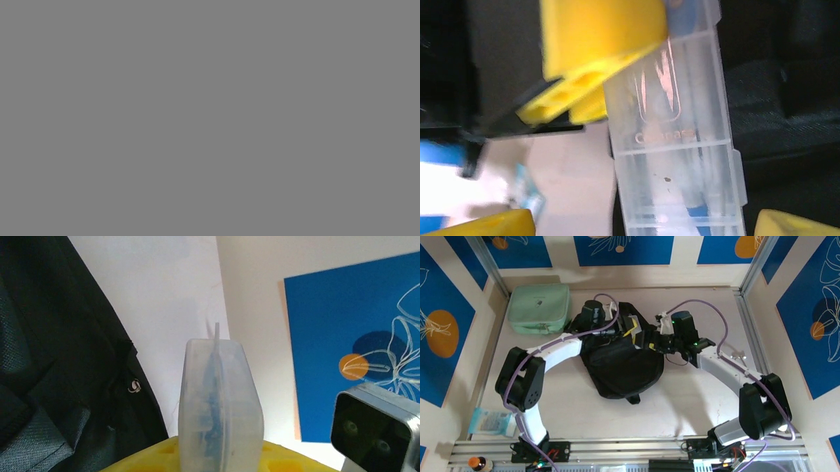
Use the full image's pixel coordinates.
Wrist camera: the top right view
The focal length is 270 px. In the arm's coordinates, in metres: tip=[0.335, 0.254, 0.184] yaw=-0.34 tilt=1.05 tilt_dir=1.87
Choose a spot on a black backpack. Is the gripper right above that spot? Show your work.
Black backpack: pixel (796, 97)
Going straight down, the gripper lands at: (646, 223)
Gap right in the image ≈ 0.027 m
Gap up in the image ≈ 0.067 m
Image right, in the arm's axes = (cos(yaw), sin(yaw)) = (cos(-0.34), sin(-0.34)) = (0.943, -0.333)
Image up, in the arm's axes = (-sin(yaw), cos(yaw)) = (0.333, 0.943)
Move = gap right × image right + gap up × image up = 0.027 × (0.943, -0.333) + 0.067 × (0.333, 0.943) = (0.048, 0.054) m
New position = tip + move = (0.335, 0.254) + (0.048, 0.054) = (0.383, 0.308) m
Distance to move = √(0.048² + 0.054²) = 0.072 m
Lined up (within 0.02 m)? 0.072 ≥ 0.02, so no
